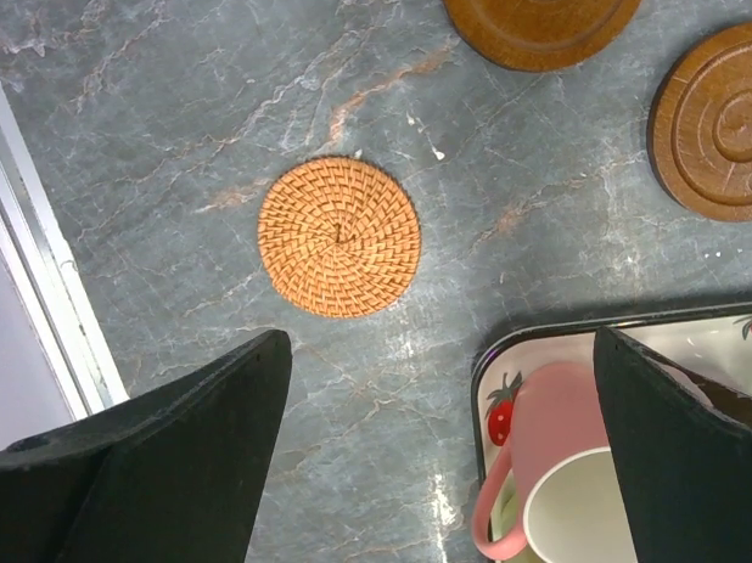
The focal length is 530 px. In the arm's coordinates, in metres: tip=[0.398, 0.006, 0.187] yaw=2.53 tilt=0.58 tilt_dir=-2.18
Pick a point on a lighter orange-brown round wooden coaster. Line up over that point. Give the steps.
Lighter orange-brown round wooden coaster: at (340, 227)
Spot straight below the gripper: (441, 218)
Error right in the image ~ -0.060 m
Error up in the image ~ -0.004 m
Image right, in the arm's axes = (cos(yaw), sin(yaw)) = (cos(2.53), sin(2.53)) = (-0.819, 0.574)
Image up, in the arm's axes = (-sin(yaw), cos(yaw)) = (-0.574, -0.819)
Move = error right * image right + error up * image up = -0.060 * (-0.819, 0.574) + (-0.004) * (-0.574, -0.819) = (0.051, -0.031) m
New position = tip + move = (0.398, 0.006) + (0.051, -0.031) = (0.449, -0.025) m
Distance to move = sqrt(0.051**2 + (-0.031)**2) = 0.060 m
Lined up before moving (within 0.02 m)? 0.060 >= 0.02, so no
